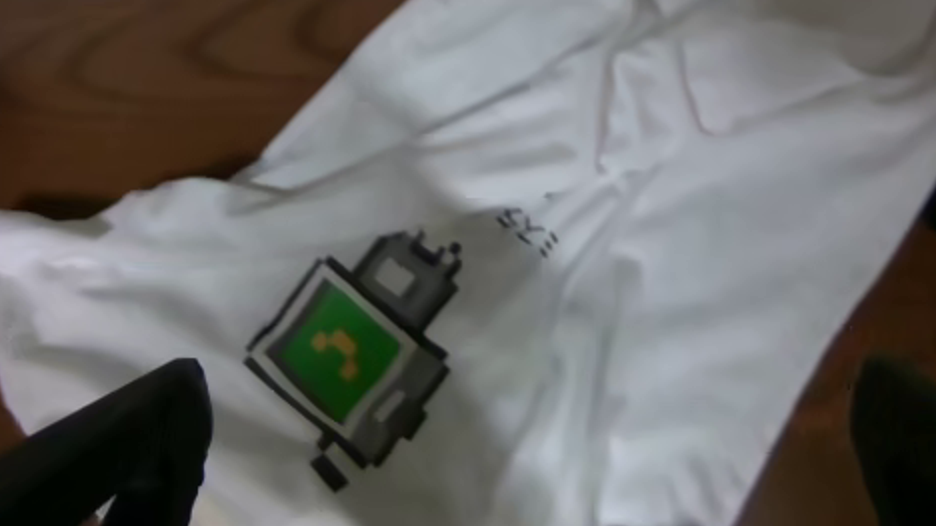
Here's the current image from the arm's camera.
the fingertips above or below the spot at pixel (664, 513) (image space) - above
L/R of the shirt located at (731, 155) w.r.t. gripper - right
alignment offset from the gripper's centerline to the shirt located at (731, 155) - right: 10.3 cm, down: 5.7 cm
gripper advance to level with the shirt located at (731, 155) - 23.1 cm
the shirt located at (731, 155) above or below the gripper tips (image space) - above
